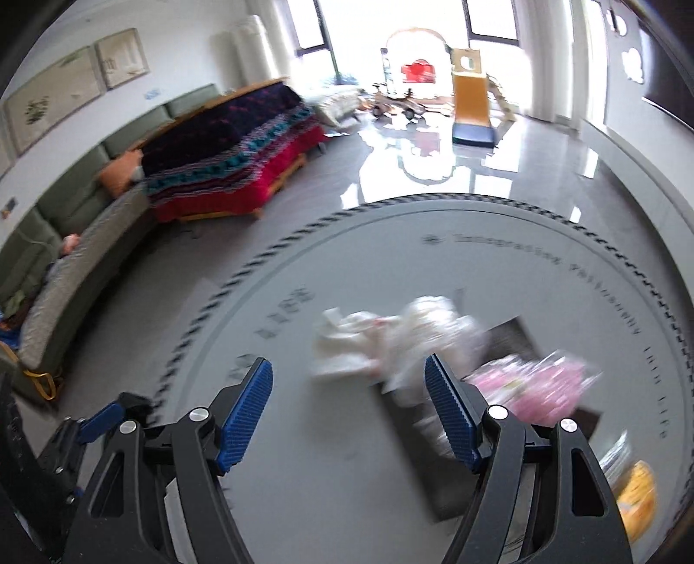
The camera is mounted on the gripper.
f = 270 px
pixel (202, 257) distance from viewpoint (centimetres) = 124.3
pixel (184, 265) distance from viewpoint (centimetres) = 124.2
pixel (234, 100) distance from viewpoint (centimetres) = 93.5
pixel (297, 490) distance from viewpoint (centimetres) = 18.8
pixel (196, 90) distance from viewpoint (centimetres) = 192.6
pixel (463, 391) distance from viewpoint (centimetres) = 8.7
